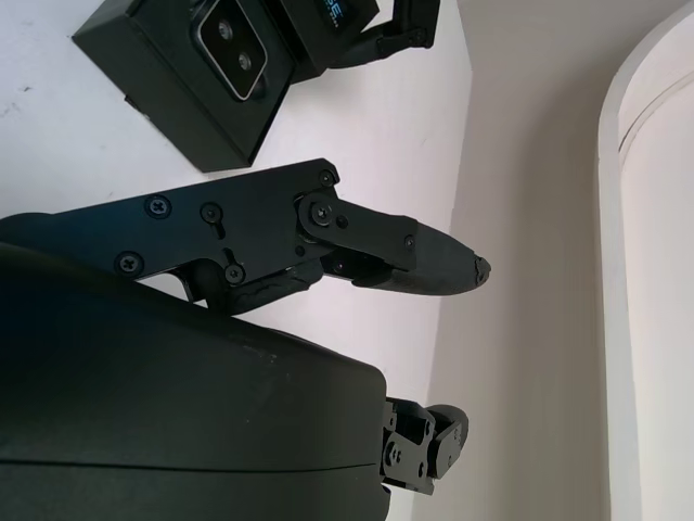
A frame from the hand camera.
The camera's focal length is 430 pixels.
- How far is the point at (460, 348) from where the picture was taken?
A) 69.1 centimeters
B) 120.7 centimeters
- A
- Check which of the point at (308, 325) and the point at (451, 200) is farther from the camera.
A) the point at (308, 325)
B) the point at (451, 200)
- B
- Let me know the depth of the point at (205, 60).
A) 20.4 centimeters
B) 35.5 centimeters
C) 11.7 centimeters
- A
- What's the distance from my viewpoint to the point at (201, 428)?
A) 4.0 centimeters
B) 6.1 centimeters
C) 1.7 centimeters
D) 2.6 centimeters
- B
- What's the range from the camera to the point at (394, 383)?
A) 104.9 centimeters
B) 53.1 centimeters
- B
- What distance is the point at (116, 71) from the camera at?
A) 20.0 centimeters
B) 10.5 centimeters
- A
